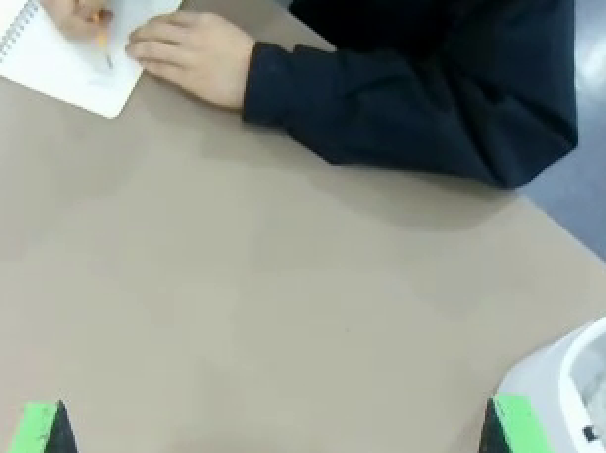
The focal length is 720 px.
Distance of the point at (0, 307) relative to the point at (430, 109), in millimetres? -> 396 mm
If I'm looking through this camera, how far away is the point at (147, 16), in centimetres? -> 67.8 cm
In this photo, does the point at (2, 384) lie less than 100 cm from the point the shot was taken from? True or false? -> True
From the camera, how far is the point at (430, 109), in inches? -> 23.1 in
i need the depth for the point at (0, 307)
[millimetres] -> 571 mm
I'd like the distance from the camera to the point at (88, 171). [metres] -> 0.620 m
